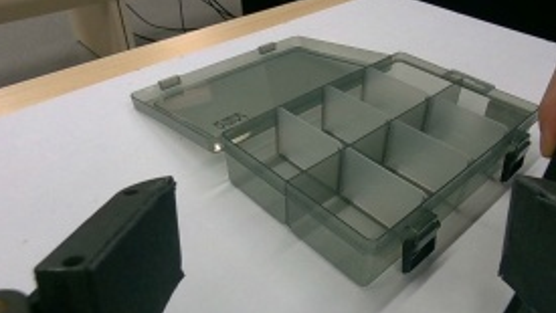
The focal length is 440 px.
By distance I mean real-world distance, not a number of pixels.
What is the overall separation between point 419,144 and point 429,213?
0.065 m

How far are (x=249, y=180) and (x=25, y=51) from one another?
7.339 ft

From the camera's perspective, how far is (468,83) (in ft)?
1.136

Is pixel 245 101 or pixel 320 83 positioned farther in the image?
pixel 320 83

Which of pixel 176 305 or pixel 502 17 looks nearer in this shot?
pixel 176 305

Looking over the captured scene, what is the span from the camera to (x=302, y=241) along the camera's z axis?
26.8 centimetres

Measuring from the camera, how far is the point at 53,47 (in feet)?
7.125

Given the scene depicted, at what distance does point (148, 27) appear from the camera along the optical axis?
222.6 cm

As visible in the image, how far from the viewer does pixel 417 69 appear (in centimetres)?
36.6

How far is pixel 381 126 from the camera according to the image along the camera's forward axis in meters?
0.290

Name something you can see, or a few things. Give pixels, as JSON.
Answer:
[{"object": "box", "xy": [385, 158]}]

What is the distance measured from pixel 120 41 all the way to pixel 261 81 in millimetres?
1539

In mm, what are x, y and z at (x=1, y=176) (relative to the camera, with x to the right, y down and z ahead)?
(-195, 15, 321)

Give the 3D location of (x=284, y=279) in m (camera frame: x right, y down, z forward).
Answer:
(0.004, 0.070, 0.245)

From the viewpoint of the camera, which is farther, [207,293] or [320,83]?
[320,83]

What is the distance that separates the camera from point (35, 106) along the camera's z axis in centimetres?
39.8

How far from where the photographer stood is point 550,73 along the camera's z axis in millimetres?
440

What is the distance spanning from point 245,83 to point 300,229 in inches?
7.83
